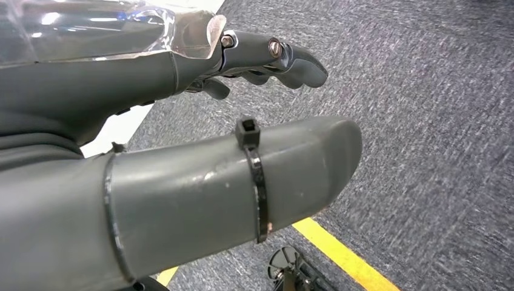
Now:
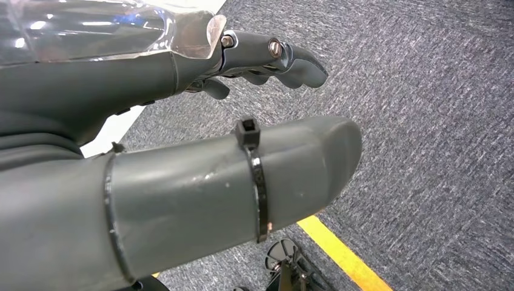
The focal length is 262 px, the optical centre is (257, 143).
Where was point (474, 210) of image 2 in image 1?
[467, 199]
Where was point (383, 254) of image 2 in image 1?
[384, 252]
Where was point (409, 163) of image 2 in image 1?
[400, 160]
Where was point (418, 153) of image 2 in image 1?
[408, 149]
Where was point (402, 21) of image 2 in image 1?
[380, 27]
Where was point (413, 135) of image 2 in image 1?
[402, 132]
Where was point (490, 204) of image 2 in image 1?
[482, 192]
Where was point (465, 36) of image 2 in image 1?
[440, 36]
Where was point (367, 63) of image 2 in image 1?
[351, 68]
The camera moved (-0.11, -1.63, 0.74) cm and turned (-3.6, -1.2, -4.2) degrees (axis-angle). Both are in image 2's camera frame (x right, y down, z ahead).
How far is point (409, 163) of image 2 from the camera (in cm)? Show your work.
Match in image 1: (400, 160)
Lens distortion: small
Corrected for the turn = (400, 160) rotated by (3.6, 1.2, 4.2) degrees = (406, 154)
Disparity in y = 154 - 163 = -9 px, too small to triangulate
Depth by eye ≈ 49.2 cm
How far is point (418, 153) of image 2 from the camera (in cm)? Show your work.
Match in image 1: (408, 149)
Lens distortion: small
Corrected for the turn = (408, 149) rotated by (3.6, 1.2, 4.2) degrees = (415, 144)
Disparity in y = 144 - 153 = -9 px, too small to triangulate
Depth by eye ≈ 48.8 cm
